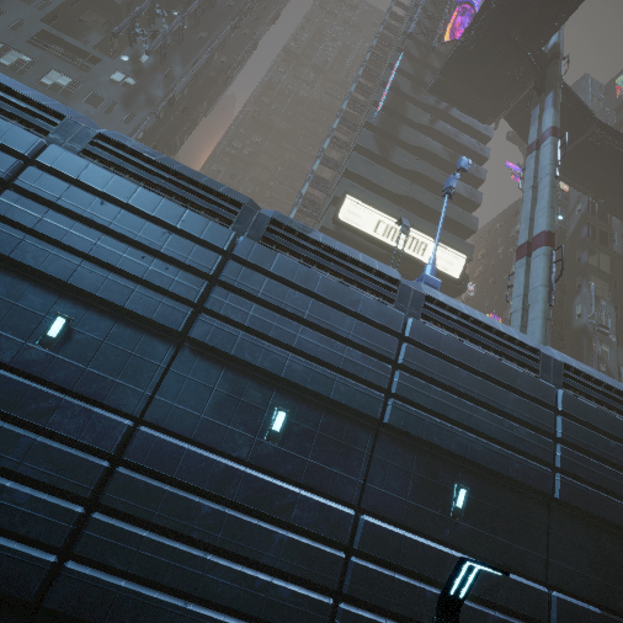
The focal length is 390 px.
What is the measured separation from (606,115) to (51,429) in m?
63.5

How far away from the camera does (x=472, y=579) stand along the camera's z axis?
565 centimetres

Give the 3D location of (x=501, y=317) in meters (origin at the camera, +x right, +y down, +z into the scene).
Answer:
(19.36, 0.47, 40.10)

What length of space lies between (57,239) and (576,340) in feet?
116

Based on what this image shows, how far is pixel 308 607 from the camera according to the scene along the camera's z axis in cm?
926

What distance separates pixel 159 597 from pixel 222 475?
2.54m

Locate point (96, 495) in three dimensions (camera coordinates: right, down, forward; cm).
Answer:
(-483, 411, 907)

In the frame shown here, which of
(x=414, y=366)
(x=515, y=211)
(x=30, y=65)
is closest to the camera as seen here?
(x=414, y=366)

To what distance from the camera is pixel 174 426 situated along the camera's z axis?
9.85 meters

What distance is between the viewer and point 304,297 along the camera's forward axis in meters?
11.9

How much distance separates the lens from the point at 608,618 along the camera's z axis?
37.4 ft

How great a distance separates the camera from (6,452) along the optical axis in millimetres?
8510

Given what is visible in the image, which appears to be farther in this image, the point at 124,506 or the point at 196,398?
the point at 196,398

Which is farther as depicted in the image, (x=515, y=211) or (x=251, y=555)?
(x=515, y=211)

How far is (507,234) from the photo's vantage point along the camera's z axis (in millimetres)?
47910

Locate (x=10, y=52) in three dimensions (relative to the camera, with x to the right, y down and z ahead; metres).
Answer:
(-21.77, -18.80, 27.73)

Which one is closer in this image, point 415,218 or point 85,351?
point 85,351

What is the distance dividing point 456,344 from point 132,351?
32.2ft

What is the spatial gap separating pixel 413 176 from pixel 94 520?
32002 millimetres

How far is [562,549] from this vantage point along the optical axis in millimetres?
11928

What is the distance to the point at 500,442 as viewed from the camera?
12.3 metres

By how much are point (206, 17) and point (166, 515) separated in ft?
135

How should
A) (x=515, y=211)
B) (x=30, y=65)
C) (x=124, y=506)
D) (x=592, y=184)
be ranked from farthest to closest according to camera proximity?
(x=515, y=211)
(x=592, y=184)
(x=30, y=65)
(x=124, y=506)
